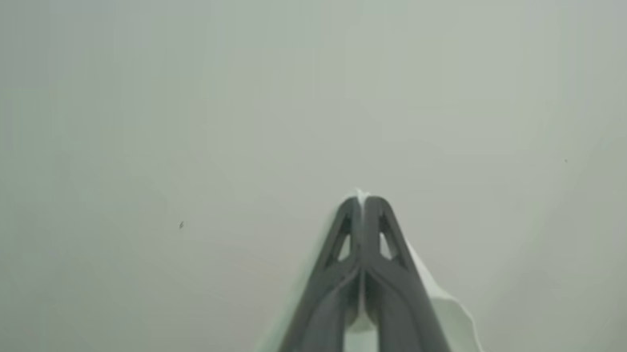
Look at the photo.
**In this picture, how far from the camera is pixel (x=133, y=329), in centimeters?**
50.4

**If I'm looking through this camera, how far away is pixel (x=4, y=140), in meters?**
0.425

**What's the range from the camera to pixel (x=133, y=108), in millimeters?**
460

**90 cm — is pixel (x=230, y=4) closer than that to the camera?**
Yes.

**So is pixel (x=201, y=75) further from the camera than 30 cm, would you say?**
Yes.

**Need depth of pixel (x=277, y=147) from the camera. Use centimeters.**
50.1

